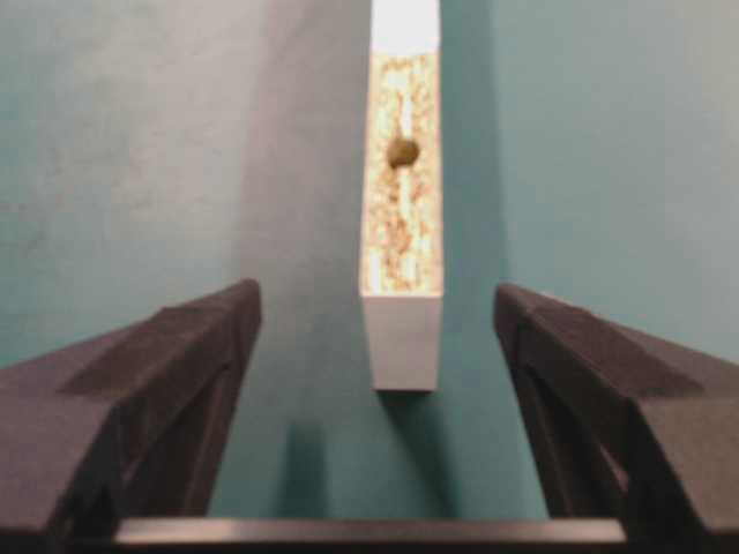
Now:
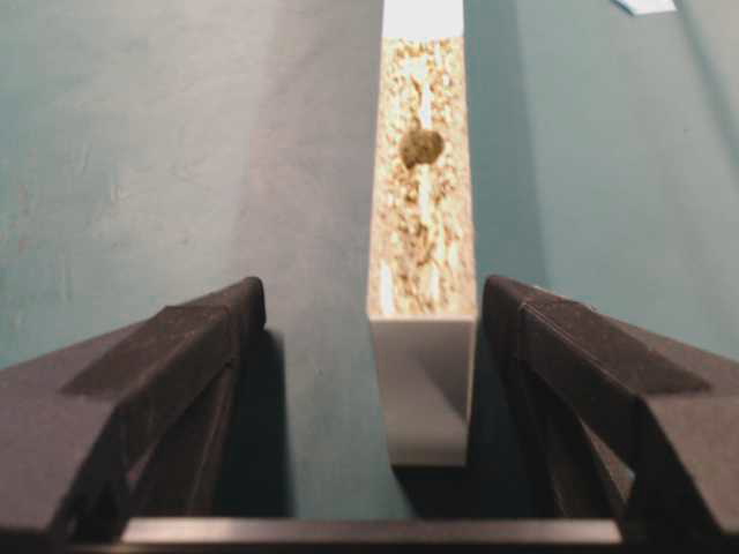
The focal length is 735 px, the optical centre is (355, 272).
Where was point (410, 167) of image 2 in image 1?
[393, 171]
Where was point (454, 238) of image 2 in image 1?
[426, 231]
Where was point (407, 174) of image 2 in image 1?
[390, 177]
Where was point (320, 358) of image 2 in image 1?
[317, 306]
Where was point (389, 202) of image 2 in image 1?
[377, 200]
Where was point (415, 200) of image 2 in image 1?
[397, 199]
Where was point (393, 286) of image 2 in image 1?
[379, 270]
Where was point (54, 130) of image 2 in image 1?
[76, 92]
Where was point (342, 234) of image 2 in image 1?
[335, 198]
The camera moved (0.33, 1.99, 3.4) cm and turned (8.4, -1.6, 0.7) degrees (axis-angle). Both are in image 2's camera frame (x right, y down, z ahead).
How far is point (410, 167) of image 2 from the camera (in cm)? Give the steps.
In image 1: (393, 171)
Lens distortion: small
Corrected for the turn = (393, 171) rotated by (-8.4, 1.6, -0.7) degrees = (413, 279)
Shift in y = 279 - 167 = 112 px
Pixels from centre = 279 - 272 = 7 px
Depth = (focal length * move down - pixels from centre * move ahead) / shift = (735 * 1.99 - 7 * 3.4) / 112 = (1462.65 - 23.8) / 112 = 1438.85 / 112 = 12.8 cm
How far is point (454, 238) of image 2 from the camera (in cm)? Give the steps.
In image 1: (426, 231)
Lens distortion: small
Corrected for the turn = (426, 231) rotated by (-8.4, 1.6, -0.7) degrees = (447, 338)
Shift in y = 338 - 238 = 100 px
Pixels from centre = 338 - 272 = 66 px
Depth = (focal length * move down - pixels from centre * move ahead) / shift = (735 * 1.99 - 66 * 3.4) / 100 = (1462.65 - 224.4) / 100 = 1238.25 / 100 = 12.4 cm
